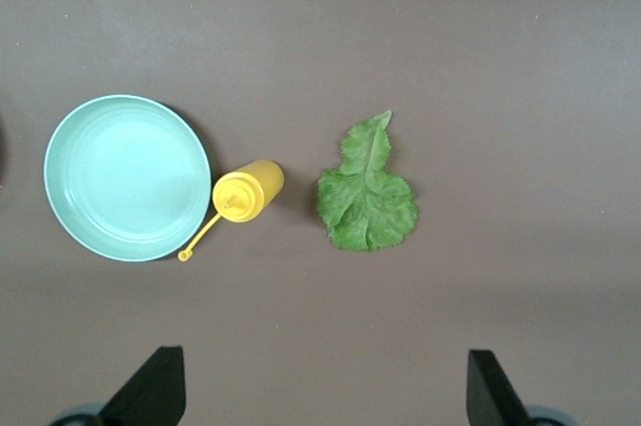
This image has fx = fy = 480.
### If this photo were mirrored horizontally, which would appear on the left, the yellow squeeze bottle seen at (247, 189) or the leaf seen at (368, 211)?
The leaf.

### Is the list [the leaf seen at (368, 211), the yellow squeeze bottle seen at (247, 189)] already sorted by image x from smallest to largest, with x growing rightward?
No.

